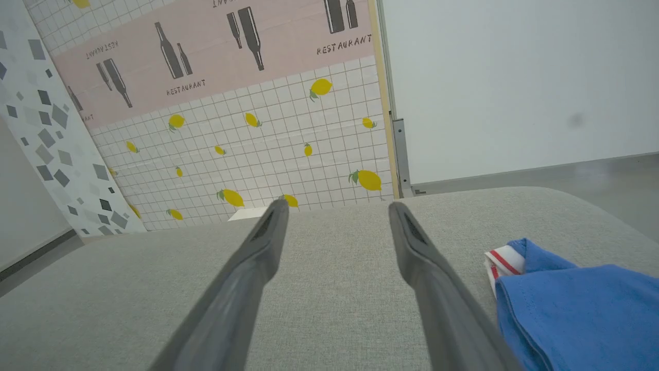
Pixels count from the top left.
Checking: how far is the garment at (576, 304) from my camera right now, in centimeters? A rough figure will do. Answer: Seen from the camera, the garment at (576, 304) lies at a depth of 17 centimeters.
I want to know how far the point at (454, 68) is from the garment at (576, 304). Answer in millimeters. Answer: The distance from the point at (454, 68) to the garment at (576, 304) is 942 millimeters.
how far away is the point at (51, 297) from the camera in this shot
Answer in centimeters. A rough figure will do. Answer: The point at (51, 297) lies at roughly 40 centimeters from the camera.
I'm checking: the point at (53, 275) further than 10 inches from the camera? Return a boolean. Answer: true
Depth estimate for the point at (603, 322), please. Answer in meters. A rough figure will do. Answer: From the lens, the point at (603, 322) is about 0.16 meters away.
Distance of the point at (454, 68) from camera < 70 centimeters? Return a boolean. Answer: false
